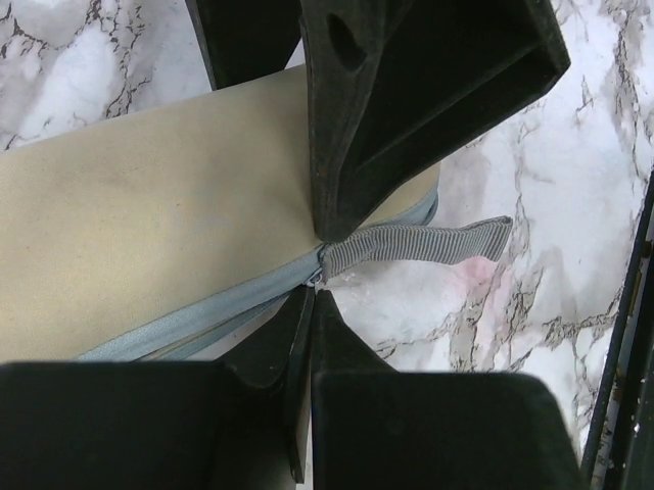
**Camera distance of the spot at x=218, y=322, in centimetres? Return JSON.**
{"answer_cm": 13}

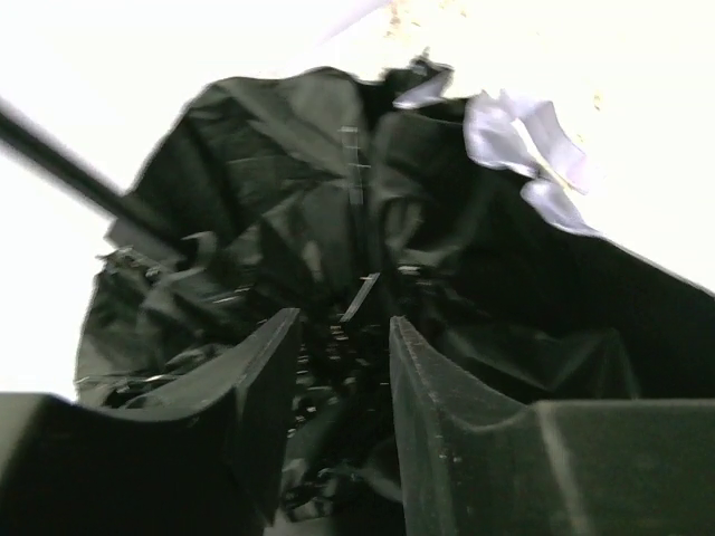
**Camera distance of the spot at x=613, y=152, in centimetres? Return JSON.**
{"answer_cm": 38}

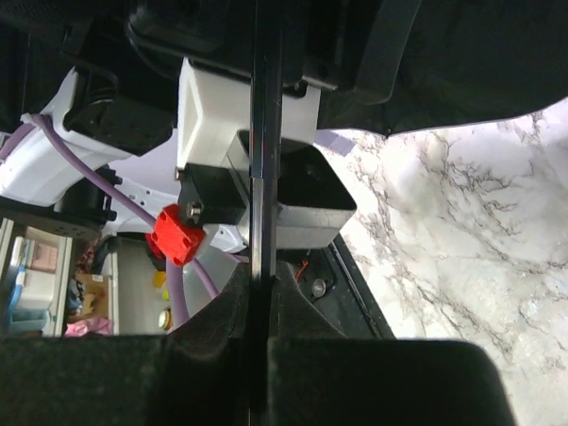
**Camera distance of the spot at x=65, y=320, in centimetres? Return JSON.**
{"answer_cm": 198}

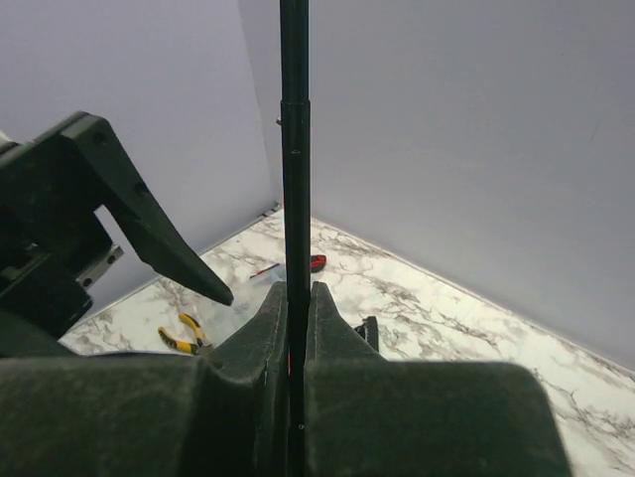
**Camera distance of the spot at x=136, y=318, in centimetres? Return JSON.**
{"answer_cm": 72}

